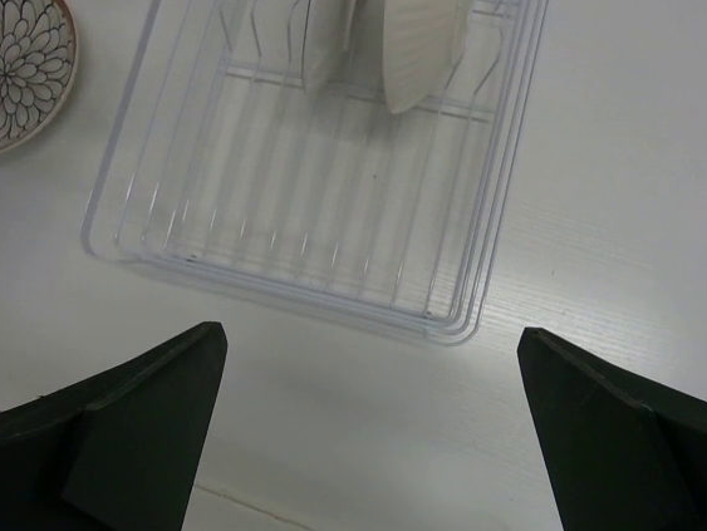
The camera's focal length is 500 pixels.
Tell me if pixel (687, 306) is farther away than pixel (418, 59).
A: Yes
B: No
A
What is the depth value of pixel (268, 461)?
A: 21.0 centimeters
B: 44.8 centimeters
B
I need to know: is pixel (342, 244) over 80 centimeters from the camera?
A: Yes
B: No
B
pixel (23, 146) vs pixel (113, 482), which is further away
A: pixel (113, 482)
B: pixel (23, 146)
B
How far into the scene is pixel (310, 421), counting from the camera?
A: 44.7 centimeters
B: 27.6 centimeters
A
